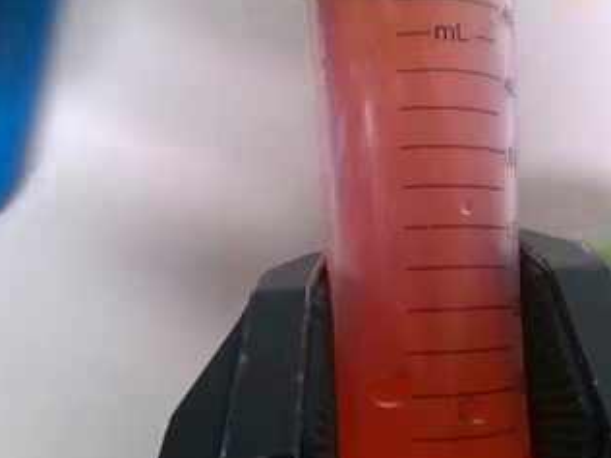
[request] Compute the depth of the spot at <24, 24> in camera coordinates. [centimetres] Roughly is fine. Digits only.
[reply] 14
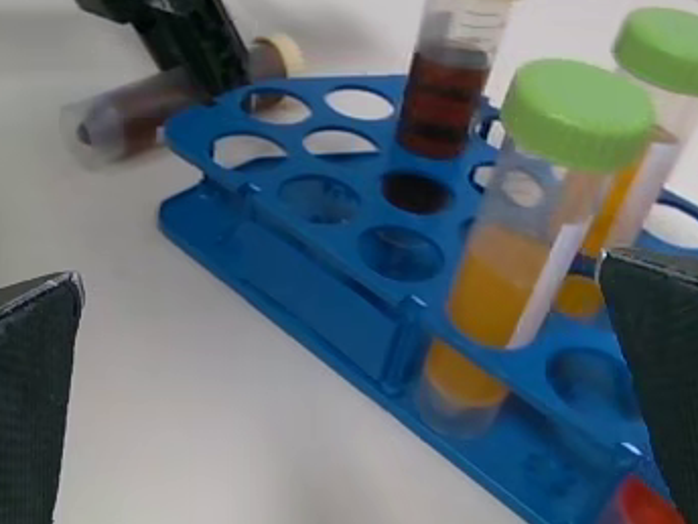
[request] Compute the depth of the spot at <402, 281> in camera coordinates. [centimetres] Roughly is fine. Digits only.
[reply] 26
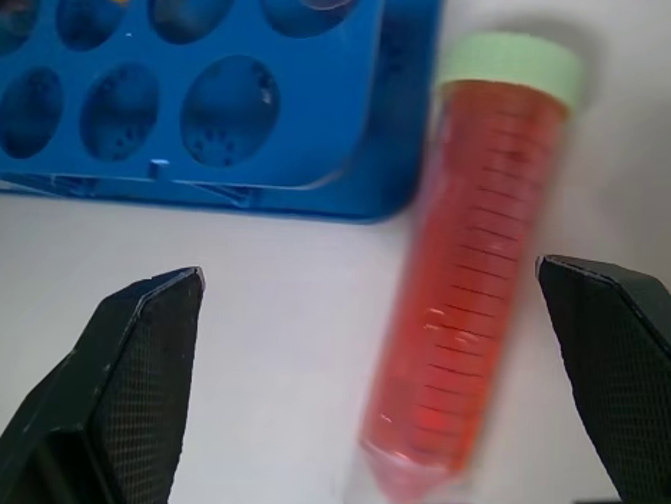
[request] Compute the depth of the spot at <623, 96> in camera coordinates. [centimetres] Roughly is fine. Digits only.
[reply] 15
